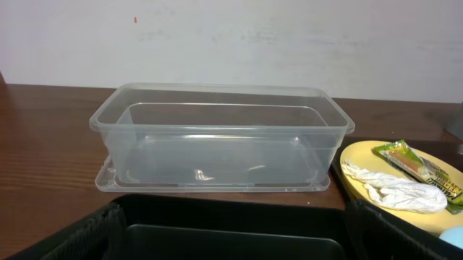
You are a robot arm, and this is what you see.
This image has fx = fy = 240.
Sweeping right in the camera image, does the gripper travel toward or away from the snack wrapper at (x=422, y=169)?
toward

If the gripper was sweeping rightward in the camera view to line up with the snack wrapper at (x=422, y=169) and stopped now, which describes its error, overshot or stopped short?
stopped short

